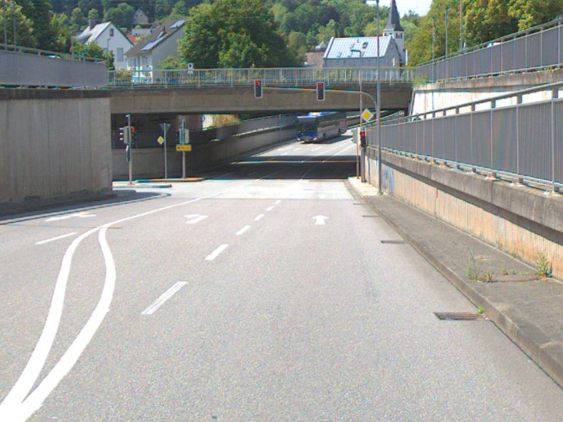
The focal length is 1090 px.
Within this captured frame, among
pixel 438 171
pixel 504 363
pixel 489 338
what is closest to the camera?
pixel 504 363

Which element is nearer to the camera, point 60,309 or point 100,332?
point 100,332

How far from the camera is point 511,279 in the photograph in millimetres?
12680

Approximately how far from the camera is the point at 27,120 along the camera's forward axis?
121 ft

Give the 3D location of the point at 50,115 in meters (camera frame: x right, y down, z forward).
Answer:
(-8.30, -3.31, 39.84)

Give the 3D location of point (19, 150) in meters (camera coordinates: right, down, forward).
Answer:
(-8.45, -1.89, 35.81)

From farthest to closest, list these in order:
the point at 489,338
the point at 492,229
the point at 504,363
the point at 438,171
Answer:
the point at 438,171 → the point at 492,229 → the point at 489,338 → the point at 504,363

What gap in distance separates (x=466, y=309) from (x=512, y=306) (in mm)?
1033

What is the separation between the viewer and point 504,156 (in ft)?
56.2

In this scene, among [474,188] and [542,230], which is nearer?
[542,230]

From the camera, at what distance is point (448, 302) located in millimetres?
11926

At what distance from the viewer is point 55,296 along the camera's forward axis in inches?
489

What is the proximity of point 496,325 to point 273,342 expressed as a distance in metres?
2.30

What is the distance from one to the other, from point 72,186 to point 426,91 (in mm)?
28848

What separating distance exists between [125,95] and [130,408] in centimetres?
7477

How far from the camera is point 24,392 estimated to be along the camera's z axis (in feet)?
24.3

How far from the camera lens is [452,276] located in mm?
14364

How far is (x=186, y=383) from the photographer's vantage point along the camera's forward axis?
7748mm

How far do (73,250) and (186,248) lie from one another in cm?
189

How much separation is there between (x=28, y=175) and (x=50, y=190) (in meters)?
2.98

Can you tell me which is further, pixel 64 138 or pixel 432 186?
pixel 64 138

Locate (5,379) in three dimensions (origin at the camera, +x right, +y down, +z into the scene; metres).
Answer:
(-1.93, 1.12, 7.83)

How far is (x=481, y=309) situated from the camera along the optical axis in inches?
444
